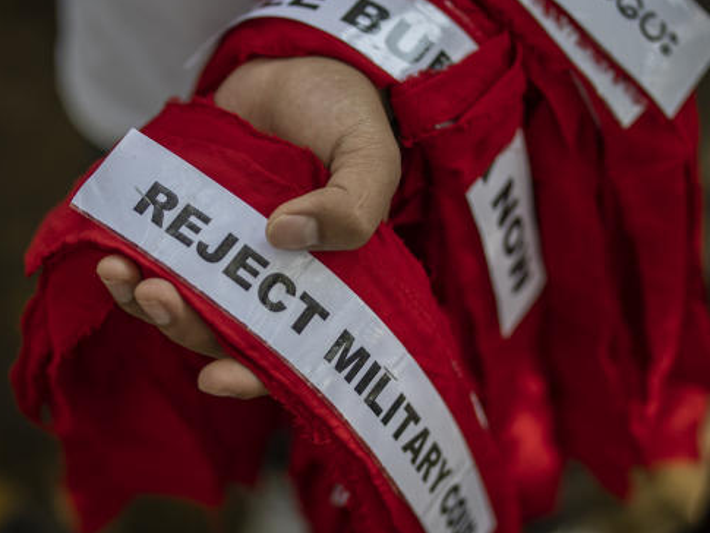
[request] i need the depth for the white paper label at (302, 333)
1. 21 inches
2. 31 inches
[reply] 2
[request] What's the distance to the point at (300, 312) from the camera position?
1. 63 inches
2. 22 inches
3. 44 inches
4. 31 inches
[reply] 4
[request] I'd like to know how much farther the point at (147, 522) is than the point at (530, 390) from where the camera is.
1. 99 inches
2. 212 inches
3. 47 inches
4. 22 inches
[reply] 4
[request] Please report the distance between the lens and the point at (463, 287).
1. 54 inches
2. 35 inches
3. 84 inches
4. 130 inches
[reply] 2
